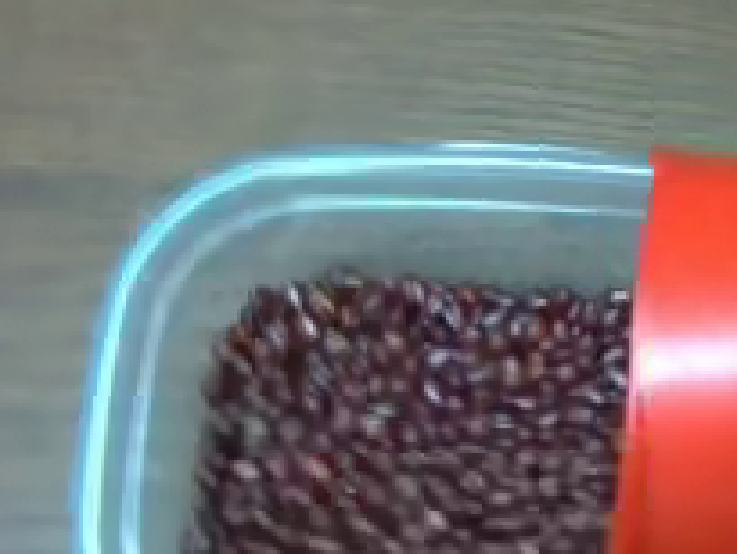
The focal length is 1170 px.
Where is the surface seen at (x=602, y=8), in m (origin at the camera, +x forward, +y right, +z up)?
(0.338, 0.068, 0.078)

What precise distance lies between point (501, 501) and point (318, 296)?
64mm

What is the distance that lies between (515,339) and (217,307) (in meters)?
0.07

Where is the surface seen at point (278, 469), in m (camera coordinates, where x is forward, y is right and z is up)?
(0.271, -0.018, -0.043)

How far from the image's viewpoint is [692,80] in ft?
1.07

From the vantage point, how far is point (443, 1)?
0.34 meters

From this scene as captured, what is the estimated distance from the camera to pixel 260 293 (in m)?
0.28

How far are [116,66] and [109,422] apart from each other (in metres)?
0.14

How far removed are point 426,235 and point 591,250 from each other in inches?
1.45

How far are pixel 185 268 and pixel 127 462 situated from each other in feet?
0.13

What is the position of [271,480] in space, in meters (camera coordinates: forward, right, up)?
(0.270, -0.020, -0.045)

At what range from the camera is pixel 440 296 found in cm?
28.3

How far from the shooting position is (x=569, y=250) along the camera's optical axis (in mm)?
261

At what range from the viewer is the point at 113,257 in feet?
1.09

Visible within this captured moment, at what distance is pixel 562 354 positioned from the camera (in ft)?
0.91

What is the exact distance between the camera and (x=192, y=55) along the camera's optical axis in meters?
0.35

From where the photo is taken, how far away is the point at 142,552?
9.42 inches
